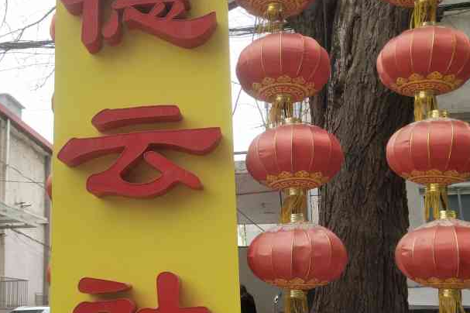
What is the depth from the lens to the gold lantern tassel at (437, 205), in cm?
302.0
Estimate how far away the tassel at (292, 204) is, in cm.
352.0
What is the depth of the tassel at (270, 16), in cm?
371.0
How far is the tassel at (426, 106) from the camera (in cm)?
358.0
